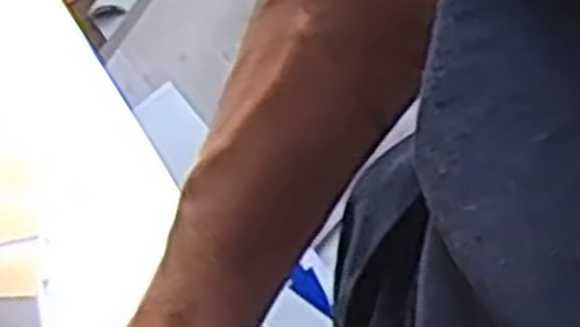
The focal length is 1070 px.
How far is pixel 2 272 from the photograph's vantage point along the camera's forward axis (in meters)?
0.44

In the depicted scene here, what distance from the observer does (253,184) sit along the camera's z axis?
1.157 feet

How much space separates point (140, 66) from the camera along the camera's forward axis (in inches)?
59.62

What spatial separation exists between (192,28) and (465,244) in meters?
1.26

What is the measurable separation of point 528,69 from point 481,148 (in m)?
0.02

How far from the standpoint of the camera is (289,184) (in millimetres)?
359

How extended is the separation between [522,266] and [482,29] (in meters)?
0.07

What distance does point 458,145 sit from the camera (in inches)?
11.24

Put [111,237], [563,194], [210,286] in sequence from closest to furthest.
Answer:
[563,194] → [210,286] → [111,237]

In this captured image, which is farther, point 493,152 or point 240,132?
point 240,132

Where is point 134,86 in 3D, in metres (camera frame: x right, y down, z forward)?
(-0.222, -0.109, 1.507)

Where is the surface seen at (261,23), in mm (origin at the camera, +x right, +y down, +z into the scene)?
(-10, -48, 363)

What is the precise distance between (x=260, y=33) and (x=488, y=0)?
0.291ft

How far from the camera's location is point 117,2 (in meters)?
1.61

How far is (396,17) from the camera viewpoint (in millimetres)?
358

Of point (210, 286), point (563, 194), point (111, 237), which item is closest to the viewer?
point (563, 194)

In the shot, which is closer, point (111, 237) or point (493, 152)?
point (493, 152)

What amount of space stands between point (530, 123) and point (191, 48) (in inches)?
48.97

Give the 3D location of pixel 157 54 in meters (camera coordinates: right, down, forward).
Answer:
(-0.188, -0.155, 1.506)

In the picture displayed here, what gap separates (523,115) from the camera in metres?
0.28

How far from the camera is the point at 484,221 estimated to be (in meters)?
0.27

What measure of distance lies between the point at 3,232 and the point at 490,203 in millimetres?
250
